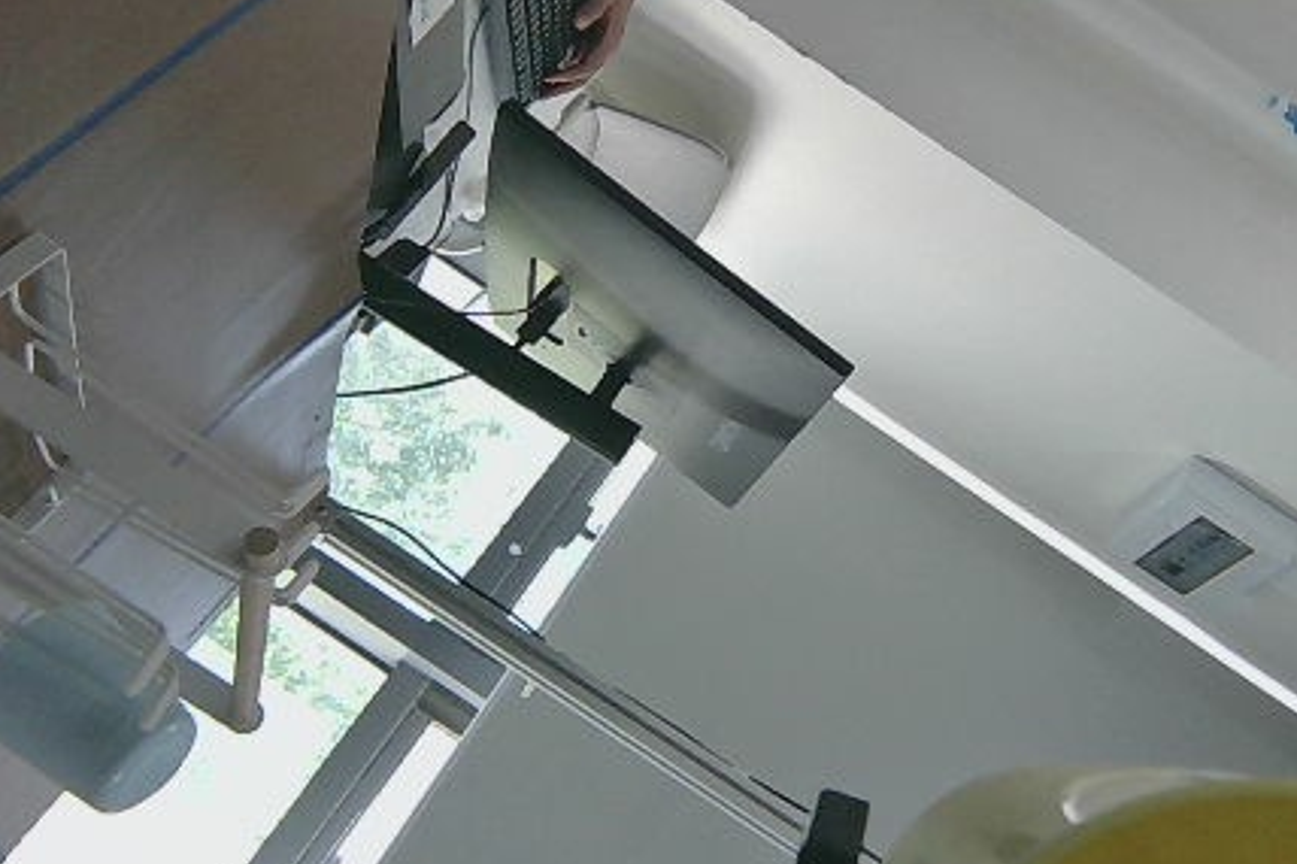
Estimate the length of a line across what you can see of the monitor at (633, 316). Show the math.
Physical size ≈ 31.3 cm
Endpoints: (485, 201), (789, 438)
Size in pixels = √((789 - 485)² + (438 - 201)²) = 385 px
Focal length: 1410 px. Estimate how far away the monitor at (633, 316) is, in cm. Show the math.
Depth = focal length × physical size / size in pixels = 1410 × 31.3 / 385 = 114.6 cm
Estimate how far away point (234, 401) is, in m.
0.978
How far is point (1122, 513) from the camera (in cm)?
280.2
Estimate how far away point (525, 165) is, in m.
1.043
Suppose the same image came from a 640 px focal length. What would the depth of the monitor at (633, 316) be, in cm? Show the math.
Depth = focal length × physical size / size in pixels = 640 × 31.3 / 385 = 52.0 cm
